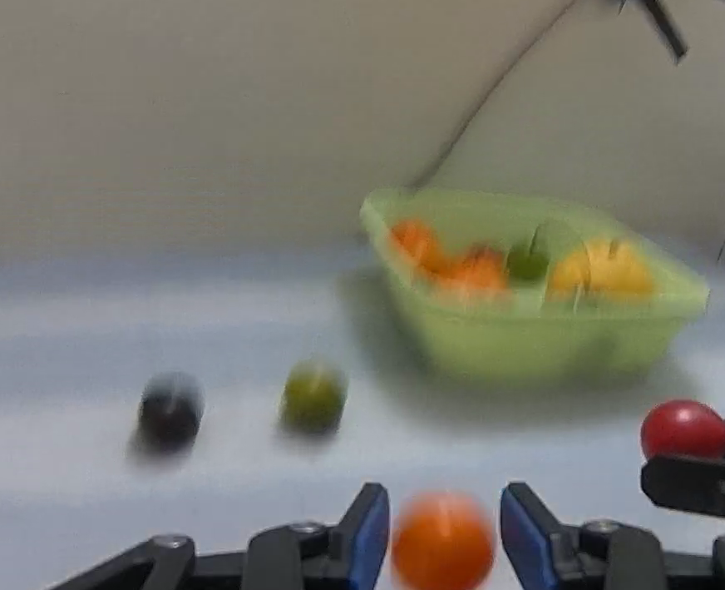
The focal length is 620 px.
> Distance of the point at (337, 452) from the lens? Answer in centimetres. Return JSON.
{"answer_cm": 24.3}
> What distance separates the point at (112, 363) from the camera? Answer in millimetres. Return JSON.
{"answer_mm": 285}
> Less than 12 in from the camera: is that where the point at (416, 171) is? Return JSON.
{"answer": false}
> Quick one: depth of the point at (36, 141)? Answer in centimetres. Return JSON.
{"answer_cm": 36.3}
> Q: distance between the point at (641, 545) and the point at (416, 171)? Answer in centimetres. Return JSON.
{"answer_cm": 39.5}
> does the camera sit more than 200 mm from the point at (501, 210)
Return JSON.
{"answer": true}
